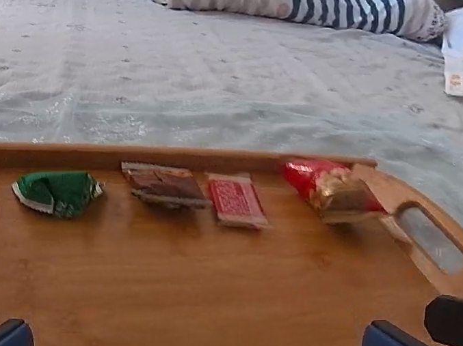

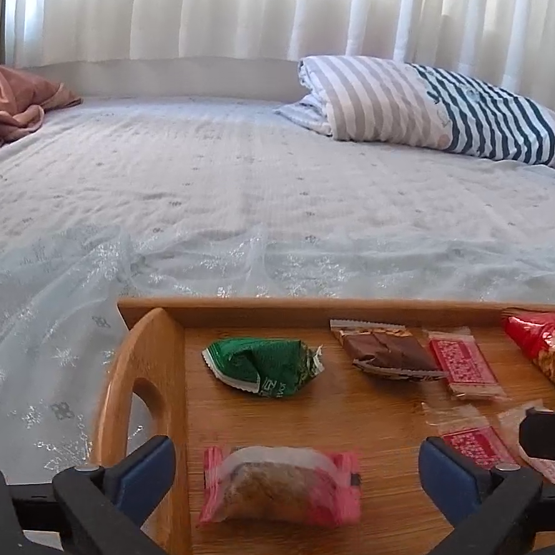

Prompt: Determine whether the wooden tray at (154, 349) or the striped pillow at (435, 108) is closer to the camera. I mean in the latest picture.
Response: The wooden tray.

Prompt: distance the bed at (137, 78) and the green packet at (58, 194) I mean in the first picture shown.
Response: 32.0 cm.

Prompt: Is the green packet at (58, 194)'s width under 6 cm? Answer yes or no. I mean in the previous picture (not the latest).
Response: Yes.

